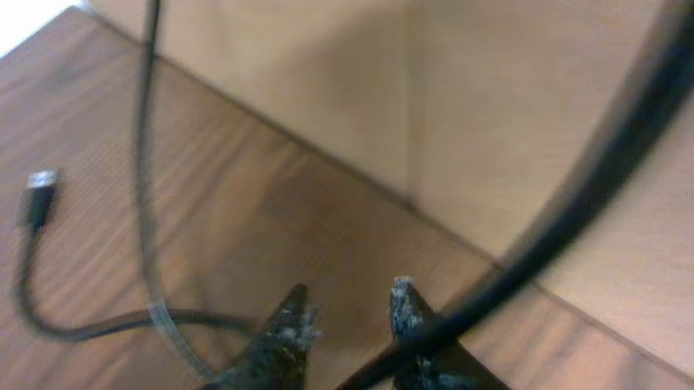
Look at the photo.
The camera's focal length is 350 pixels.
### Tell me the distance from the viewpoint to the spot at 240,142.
0.251 metres

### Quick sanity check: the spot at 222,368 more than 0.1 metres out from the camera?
Yes

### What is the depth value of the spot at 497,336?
0.171 metres

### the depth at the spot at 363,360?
0.176 metres

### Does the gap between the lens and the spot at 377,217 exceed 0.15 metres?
Yes

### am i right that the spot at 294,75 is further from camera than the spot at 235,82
No

